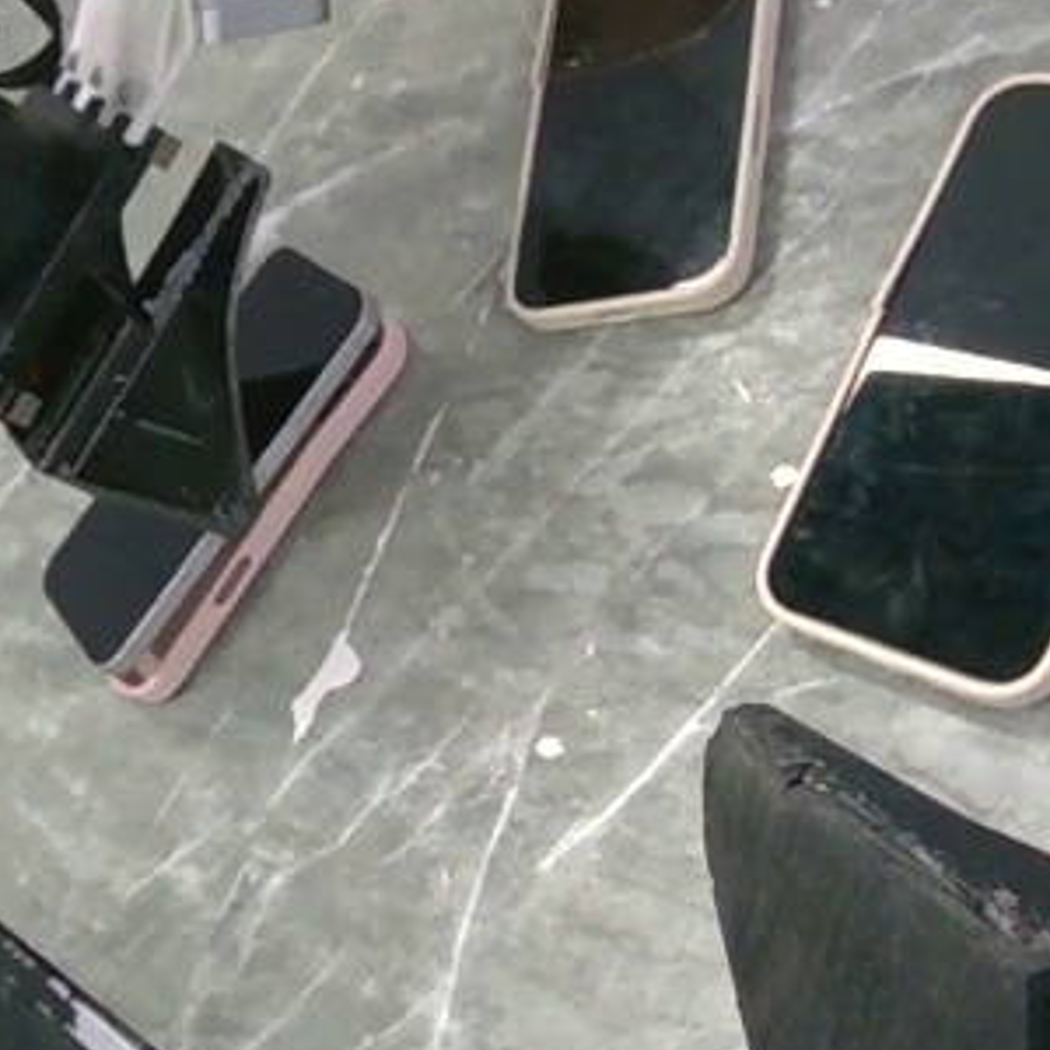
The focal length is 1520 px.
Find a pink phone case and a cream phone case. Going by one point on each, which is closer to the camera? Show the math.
Pink phone case: pixel (166, 666), depth ≈ 49.7 cm
Cream phone case: pixel (855, 645), depth ≈ 35.6 cm
Depths: 35.6 < 49.7
Answer: cream phone case
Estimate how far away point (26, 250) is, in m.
0.398
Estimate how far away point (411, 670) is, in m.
0.448
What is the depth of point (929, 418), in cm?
36.2
